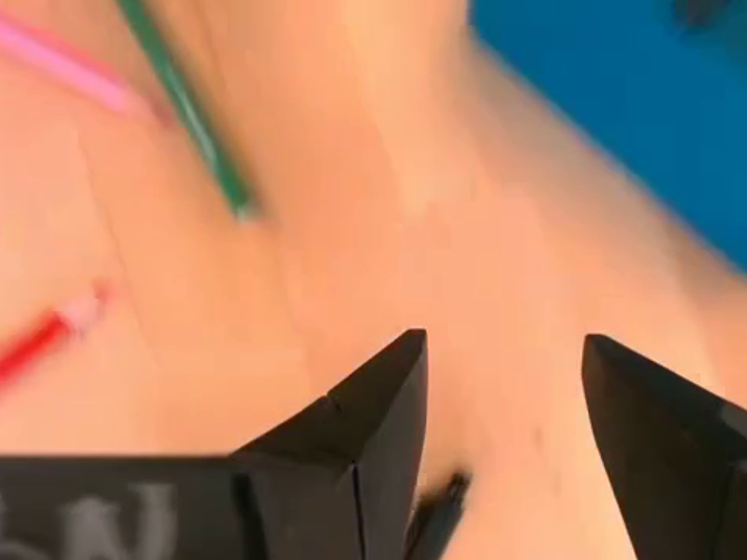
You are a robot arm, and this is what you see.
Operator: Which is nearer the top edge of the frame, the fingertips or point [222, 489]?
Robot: The fingertips are closer to the top edge than point [222, 489].
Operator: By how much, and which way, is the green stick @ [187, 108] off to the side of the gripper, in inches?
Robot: 3.7 in left to line up with the green stick @ [187, 108].
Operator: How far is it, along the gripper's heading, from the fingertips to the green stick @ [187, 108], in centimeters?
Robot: It's 7.5 cm.
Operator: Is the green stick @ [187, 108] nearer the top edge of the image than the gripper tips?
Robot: Yes.
